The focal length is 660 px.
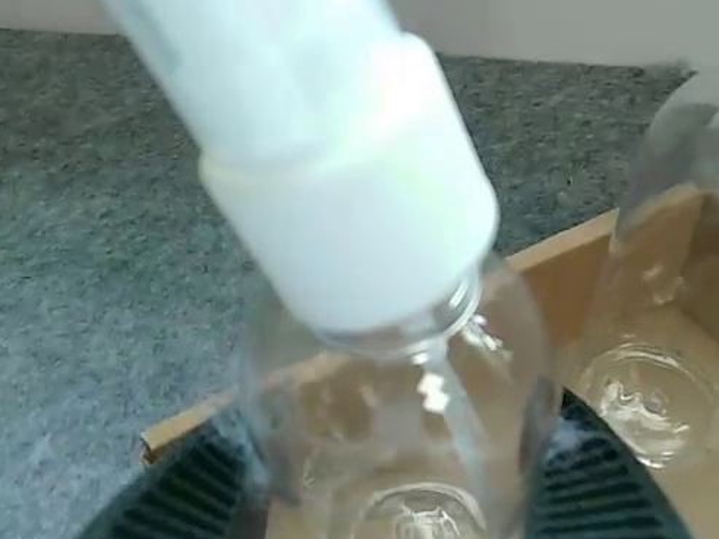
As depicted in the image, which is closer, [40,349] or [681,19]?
[40,349]

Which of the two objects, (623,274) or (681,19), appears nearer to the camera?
(623,274)

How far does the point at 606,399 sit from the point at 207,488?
0.117m

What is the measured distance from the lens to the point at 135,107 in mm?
294

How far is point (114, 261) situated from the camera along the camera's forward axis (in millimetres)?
230

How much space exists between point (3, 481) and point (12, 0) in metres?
0.281

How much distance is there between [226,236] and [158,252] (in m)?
0.024

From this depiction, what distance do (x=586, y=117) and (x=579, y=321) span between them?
0.109m

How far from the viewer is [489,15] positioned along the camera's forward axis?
28.7 cm

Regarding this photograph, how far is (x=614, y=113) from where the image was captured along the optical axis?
262 millimetres

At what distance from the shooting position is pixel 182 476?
99 mm

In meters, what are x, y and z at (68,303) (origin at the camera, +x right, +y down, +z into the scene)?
(-0.098, 0.012, 0.218)

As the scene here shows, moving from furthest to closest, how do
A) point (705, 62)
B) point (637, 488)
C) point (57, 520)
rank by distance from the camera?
point (705, 62), point (57, 520), point (637, 488)

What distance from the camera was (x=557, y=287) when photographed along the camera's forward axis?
0.168 metres

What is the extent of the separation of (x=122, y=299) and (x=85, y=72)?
0.155 metres

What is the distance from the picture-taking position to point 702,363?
0.181 metres

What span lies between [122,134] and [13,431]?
0.142 meters

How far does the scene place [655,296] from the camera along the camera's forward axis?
0.188 m

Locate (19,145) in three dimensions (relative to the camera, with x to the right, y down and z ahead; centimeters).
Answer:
(-14.7, -5.3, 28.2)

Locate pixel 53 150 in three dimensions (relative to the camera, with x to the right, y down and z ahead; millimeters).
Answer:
(-130, -51, 278)

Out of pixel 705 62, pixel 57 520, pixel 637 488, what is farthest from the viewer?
pixel 705 62

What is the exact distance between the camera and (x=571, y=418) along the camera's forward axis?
108mm
